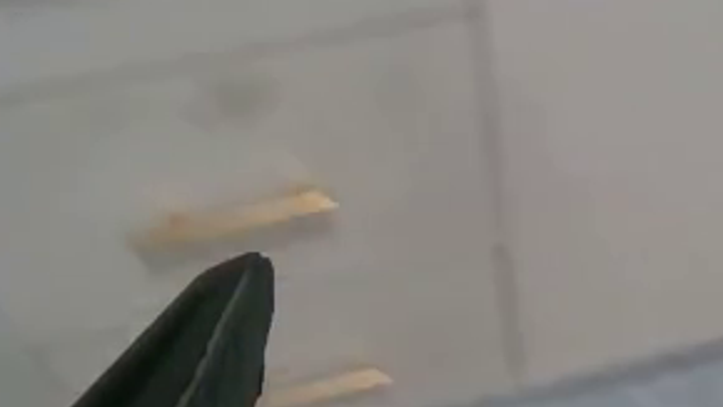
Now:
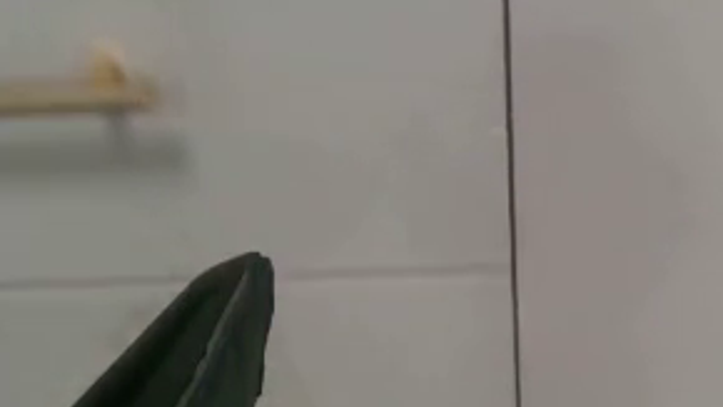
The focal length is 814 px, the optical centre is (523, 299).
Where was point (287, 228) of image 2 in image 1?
out of view
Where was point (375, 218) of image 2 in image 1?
out of view
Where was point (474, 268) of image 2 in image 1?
[456, 16]
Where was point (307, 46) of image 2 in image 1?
out of view
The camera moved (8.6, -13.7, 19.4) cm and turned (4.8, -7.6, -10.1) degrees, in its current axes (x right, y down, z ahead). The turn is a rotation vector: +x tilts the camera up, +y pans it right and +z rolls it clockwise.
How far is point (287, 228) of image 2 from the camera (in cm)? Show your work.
In image 1: out of view, so can't triangulate
Depth by eye ≈ 37.3 cm
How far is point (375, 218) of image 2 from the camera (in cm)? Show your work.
In image 1: out of view, so can't triangulate
Depth by eye ≈ 37.2 cm
